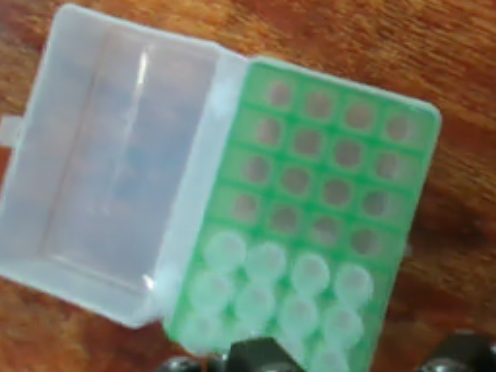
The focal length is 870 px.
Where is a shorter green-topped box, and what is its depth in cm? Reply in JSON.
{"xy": [217, 175], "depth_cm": 36.1}
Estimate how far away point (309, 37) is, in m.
0.50
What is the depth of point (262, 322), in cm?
35.5
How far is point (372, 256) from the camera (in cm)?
36.4
